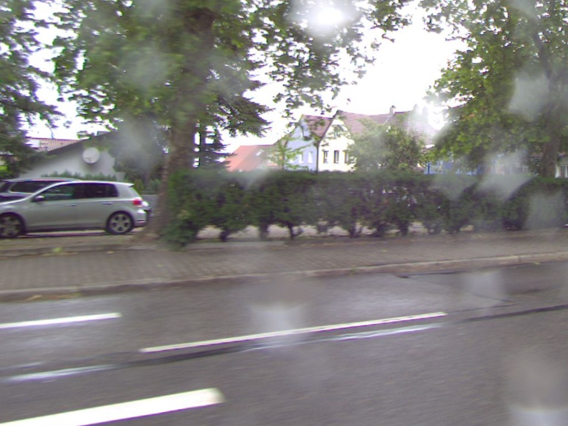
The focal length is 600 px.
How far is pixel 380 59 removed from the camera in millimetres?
12408

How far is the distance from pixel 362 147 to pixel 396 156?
5.31ft

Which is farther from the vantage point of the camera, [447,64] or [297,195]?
[447,64]

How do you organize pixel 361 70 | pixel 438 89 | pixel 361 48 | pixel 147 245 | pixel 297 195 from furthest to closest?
pixel 438 89
pixel 361 70
pixel 361 48
pixel 297 195
pixel 147 245

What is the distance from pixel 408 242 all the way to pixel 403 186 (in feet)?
5.43

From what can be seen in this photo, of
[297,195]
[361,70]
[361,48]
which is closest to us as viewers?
[297,195]

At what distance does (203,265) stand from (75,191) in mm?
9026

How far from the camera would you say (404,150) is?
26.3 metres

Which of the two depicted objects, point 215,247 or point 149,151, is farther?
point 149,151

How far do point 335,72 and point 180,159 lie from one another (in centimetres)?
500

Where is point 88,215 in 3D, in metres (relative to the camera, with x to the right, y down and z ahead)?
(-5.08, 0.01, 17.12)

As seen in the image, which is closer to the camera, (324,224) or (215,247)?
(215,247)

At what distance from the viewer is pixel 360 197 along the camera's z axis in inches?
498

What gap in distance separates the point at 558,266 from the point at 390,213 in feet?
13.3

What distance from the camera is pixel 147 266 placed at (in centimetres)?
909

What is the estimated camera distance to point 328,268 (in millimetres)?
9290

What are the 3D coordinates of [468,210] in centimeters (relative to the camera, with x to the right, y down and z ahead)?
(412, -4, 1305)

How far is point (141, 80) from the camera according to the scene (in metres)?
9.53

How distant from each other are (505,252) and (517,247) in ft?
1.40

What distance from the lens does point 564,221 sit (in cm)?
1500

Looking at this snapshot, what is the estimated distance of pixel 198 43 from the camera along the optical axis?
11.0m

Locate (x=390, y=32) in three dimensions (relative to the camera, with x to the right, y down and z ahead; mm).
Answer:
(2743, -4481, 15183)

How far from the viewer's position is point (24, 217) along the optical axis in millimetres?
16610
